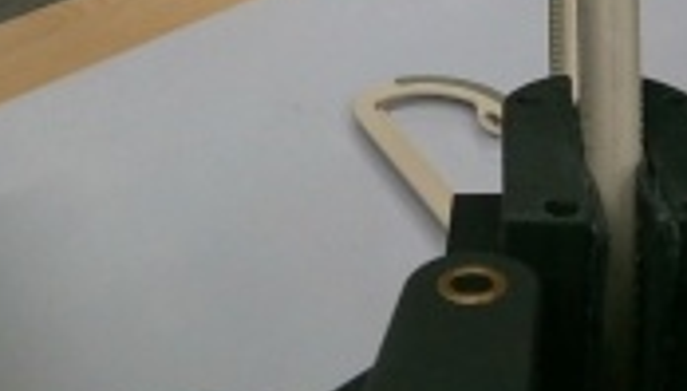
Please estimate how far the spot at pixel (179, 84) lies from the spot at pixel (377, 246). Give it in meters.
~0.155 m
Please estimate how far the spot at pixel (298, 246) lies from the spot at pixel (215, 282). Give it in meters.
~0.038 m
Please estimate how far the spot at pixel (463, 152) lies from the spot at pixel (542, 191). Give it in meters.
~0.350 m
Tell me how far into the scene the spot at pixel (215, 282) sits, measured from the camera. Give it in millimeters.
Roughly 396 mm.
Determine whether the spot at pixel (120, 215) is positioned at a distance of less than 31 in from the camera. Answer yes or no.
yes
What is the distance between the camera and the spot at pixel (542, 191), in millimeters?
Roughly 81 mm from the viewpoint.
